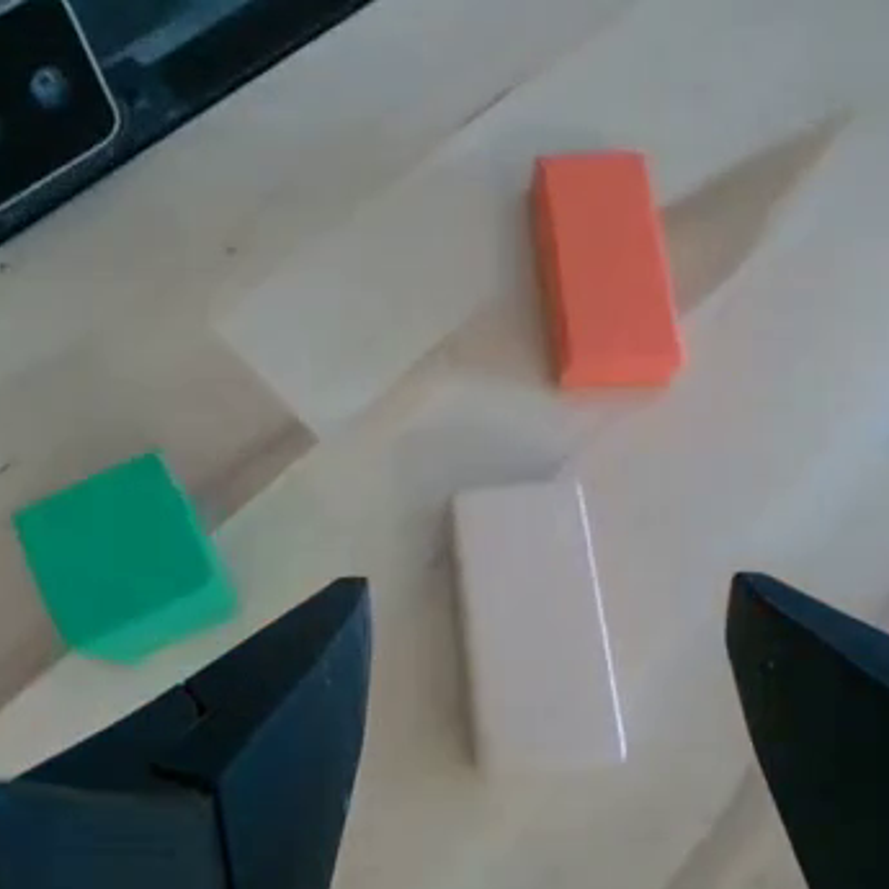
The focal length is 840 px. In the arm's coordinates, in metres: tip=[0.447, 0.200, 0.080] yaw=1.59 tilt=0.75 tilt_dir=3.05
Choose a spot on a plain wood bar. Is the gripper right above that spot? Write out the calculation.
Plain wood bar: at (539, 619)
Spot straight below the gripper: (497, 684)
Gap right in the image ≈ 0.009 m
Gap up in the image ≈ 0.014 m
Image right, in the arm's axes = (cos(yaw), sin(yaw)) = (cos(1.59), sin(1.59)) = (-0.019, 1.000)
Image up, in the arm's axes = (-sin(yaw), cos(yaw)) = (-1.000, -0.019)
Move = gap right × image right + gap up × image up = 0.009 × (-0.019, 1.000) + 0.014 × (-1.000, -0.019) = (-0.014, 0.009) m
Target = tip + move = (0.447, 0.200) + (-0.014, 0.009) = (0.433, 0.209) m
Length of the move = √((-0.014)² + 0.009²) = 0.017 m
Lined up (within 0.02 m)? 0.017 < 0.02, so yes
